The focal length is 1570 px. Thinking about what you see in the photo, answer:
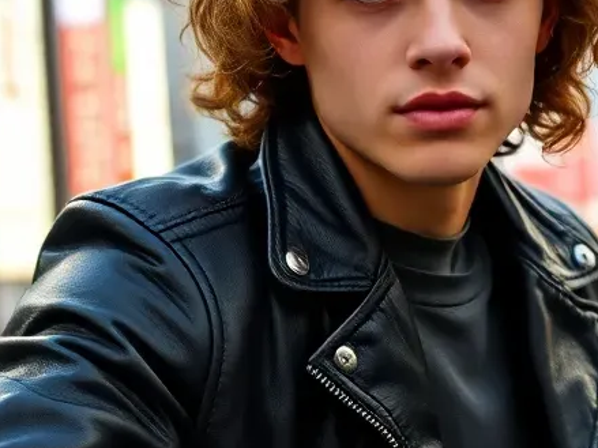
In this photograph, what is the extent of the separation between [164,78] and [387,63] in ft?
194

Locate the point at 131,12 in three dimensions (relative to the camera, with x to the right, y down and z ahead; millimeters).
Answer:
(-5998, -7610, 56858)

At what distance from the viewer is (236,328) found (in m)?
1.57

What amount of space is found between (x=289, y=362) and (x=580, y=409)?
0.37 metres

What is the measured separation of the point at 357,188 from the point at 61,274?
0.37 meters

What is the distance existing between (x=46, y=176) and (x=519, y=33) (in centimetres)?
4289

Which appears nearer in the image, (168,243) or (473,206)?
(168,243)

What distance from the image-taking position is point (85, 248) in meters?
1.57

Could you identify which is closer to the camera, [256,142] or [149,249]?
[149,249]

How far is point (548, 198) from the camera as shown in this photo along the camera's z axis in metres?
2.13

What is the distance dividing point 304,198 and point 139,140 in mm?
55108

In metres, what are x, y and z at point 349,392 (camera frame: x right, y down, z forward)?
(0.05, 0.17, 1.56)

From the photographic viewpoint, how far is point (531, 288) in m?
1.83

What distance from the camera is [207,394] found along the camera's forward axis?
1.53m

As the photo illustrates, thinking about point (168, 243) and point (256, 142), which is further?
point (256, 142)

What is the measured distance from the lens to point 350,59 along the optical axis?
1.59m

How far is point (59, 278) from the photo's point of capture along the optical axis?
1.52m

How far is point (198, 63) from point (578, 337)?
0.66 metres

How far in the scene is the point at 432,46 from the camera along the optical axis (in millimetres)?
1518

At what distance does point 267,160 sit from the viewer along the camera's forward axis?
175 cm

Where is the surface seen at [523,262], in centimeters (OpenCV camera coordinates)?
(27, 5, 185)
